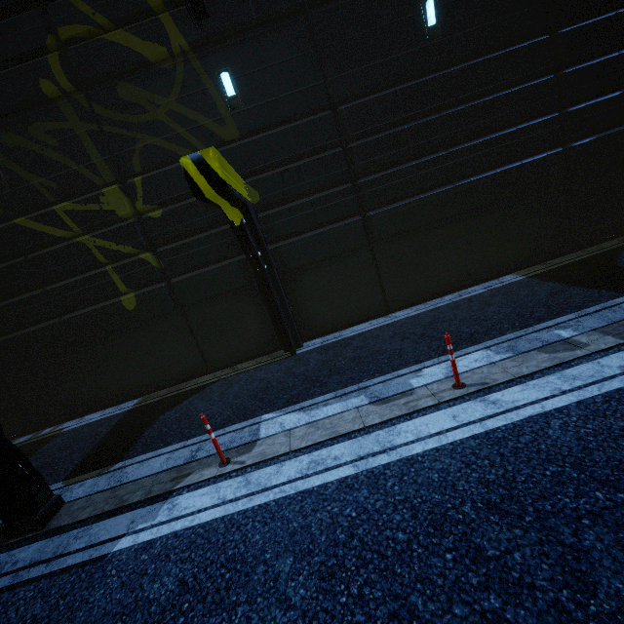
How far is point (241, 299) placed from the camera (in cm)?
946

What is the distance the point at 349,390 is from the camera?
6180 millimetres

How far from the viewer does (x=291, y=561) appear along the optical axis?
3303 mm

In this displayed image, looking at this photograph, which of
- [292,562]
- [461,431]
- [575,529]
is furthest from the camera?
[461,431]

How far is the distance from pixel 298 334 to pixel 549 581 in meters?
7.38

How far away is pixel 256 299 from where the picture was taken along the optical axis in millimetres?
9492

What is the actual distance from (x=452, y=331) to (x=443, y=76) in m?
6.72

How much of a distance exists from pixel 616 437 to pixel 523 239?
25.4 feet

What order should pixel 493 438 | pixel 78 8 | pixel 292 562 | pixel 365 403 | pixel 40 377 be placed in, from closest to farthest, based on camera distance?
pixel 292 562
pixel 493 438
pixel 365 403
pixel 78 8
pixel 40 377

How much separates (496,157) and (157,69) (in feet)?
30.6

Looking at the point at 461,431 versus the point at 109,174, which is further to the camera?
the point at 109,174

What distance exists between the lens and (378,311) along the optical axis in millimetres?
9805

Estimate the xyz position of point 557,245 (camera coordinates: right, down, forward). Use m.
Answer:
(7.58, -2.06, 9.64)

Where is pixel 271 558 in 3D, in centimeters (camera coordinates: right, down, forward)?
(-44, 269, 340)

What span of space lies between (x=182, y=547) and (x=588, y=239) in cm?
1279

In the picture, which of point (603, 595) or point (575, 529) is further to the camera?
point (575, 529)

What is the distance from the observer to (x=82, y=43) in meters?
7.59

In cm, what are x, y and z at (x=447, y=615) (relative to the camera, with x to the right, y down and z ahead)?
(107, 241, 248)

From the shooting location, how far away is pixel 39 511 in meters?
5.16

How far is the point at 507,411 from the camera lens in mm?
4305

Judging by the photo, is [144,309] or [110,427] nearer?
[110,427]

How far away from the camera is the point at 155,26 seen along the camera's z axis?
7570 mm

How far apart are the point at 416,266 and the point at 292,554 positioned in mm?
8110
